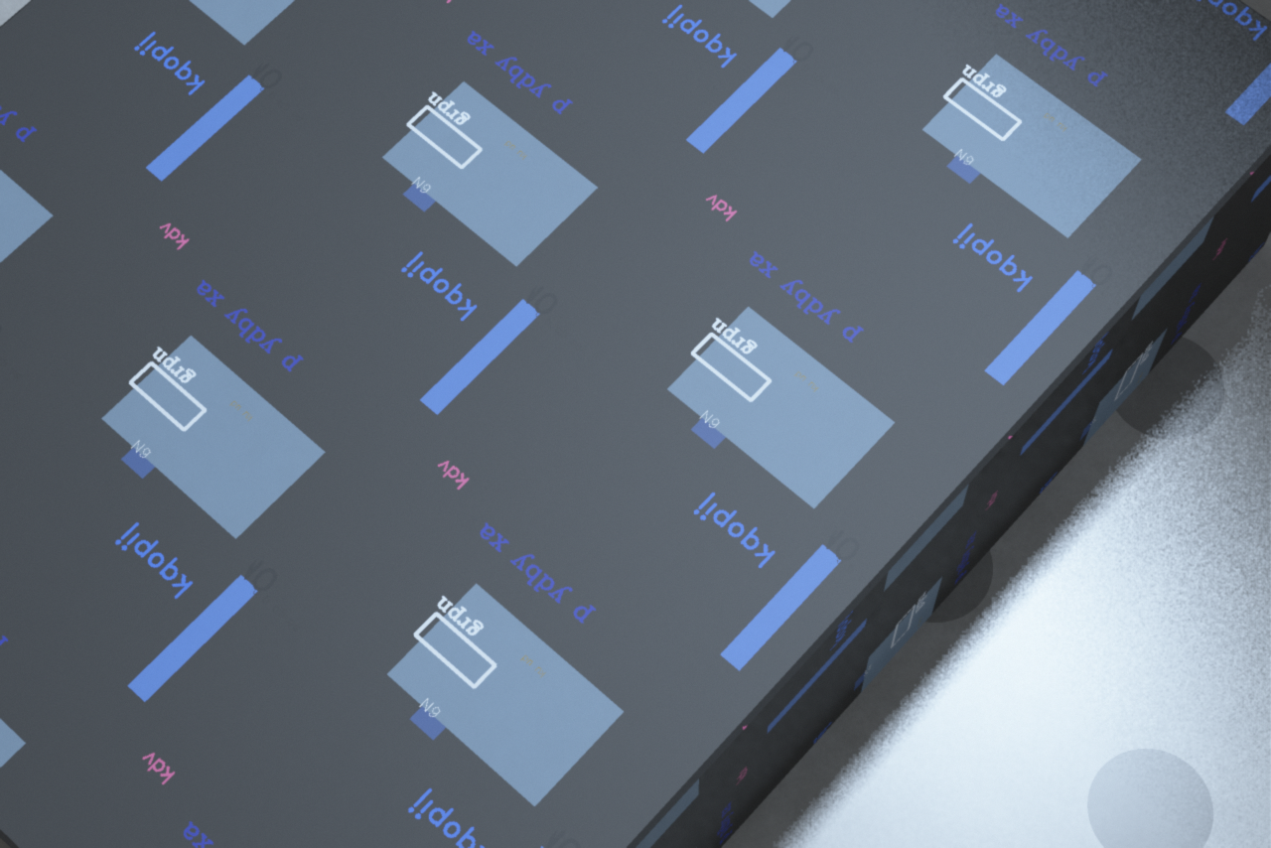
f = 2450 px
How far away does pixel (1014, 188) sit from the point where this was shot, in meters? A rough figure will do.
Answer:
0.36 m.
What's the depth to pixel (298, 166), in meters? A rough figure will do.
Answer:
0.36 m.
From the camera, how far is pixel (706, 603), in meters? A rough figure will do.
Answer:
0.33 m.
